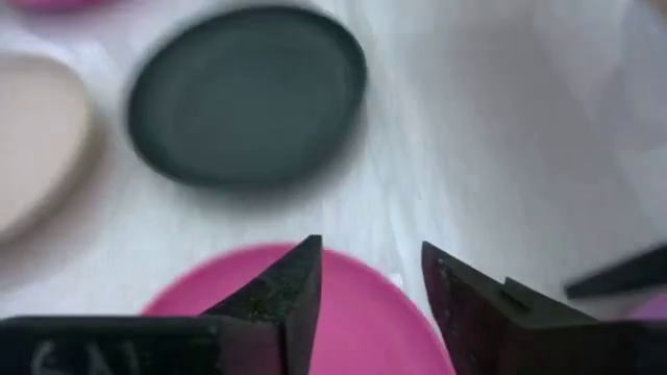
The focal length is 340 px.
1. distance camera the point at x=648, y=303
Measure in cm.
19.3 cm
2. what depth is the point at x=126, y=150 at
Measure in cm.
27.8 cm
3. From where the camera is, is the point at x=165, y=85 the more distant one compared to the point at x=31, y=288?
Yes
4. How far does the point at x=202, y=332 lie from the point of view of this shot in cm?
3.6 cm
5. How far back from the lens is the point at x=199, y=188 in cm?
24.3 cm
